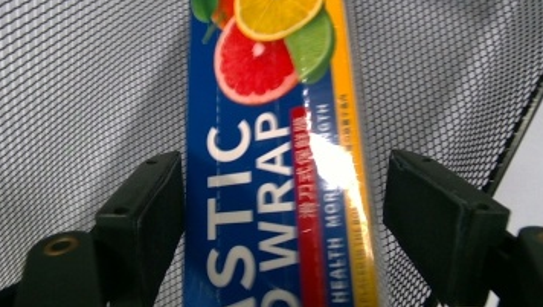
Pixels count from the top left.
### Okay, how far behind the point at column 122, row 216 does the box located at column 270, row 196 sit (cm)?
around 2.5 centimeters

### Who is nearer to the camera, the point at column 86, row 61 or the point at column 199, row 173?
the point at column 199, row 173

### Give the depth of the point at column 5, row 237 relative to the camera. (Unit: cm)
around 20.1 centimeters

